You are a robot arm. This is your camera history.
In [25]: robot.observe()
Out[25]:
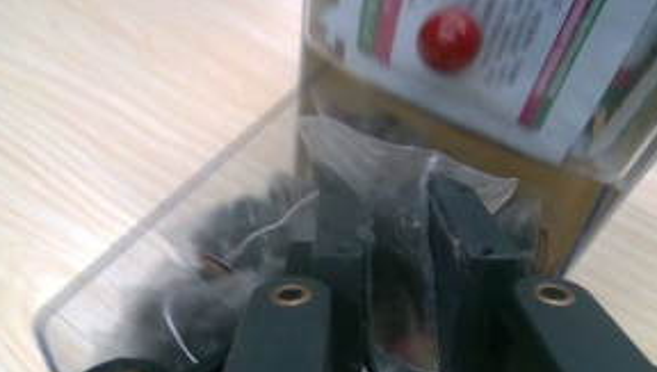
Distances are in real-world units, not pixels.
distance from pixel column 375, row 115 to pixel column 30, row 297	0.167 metres
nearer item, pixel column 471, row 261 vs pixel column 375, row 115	Pixel column 471, row 261
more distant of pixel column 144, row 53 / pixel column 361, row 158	Pixel column 144, row 53
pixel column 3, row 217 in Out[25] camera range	0.244 metres
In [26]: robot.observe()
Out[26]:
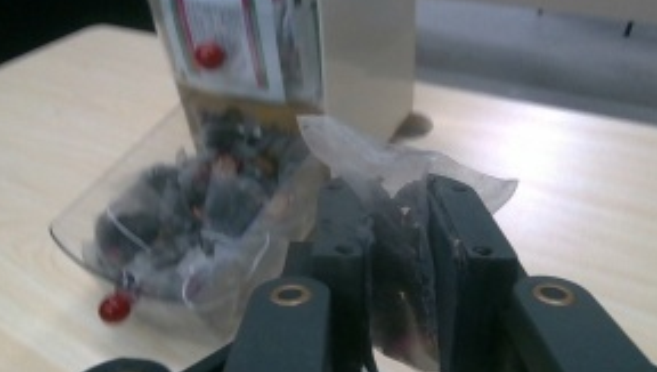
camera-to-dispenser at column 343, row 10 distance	0.289 metres
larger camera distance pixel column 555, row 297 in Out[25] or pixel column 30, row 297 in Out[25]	Pixel column 30, row 297 in Out[25]
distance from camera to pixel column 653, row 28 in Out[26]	2.003 metres
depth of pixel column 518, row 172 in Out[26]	0.401 metres
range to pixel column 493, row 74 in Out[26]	1.856 metres
